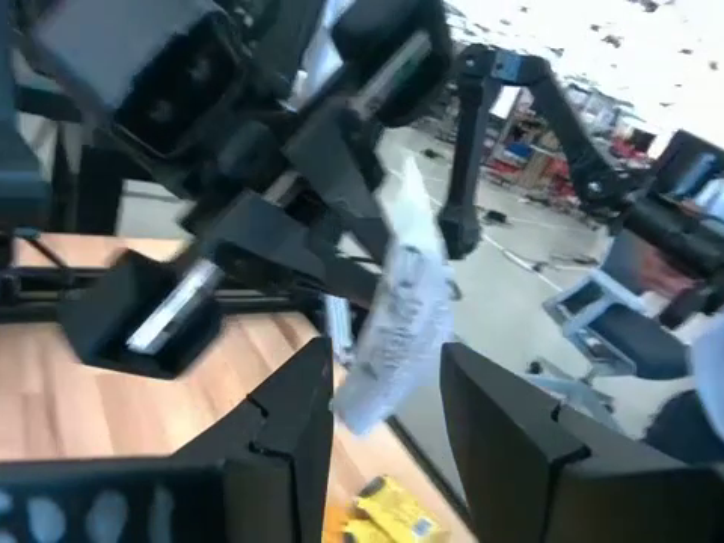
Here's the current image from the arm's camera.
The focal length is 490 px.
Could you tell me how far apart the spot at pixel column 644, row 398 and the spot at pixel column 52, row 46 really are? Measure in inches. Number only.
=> 122.0
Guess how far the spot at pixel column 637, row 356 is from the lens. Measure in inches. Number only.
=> 76.5
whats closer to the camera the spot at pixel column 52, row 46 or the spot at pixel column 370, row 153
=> spot at pixel column 52, row 46
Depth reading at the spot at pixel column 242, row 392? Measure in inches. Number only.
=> 19.6
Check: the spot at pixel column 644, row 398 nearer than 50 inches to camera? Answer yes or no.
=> No
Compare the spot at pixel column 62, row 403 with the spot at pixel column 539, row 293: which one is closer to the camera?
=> spot at pixel column 62, row 403
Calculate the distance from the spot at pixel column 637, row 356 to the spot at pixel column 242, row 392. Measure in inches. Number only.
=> 74.8
